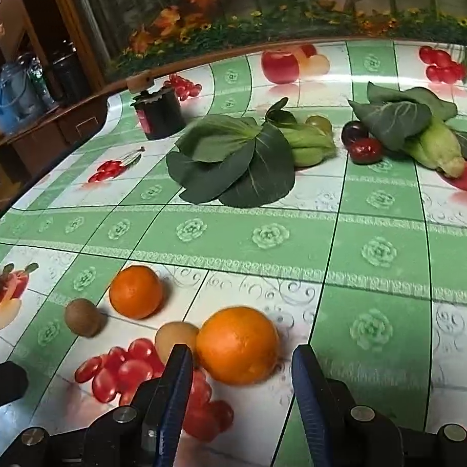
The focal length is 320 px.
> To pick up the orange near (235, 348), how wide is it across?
0.033 m
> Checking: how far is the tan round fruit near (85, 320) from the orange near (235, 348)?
0.099 m
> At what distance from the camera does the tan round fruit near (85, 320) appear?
0.166 m
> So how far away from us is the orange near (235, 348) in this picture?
0.118 m
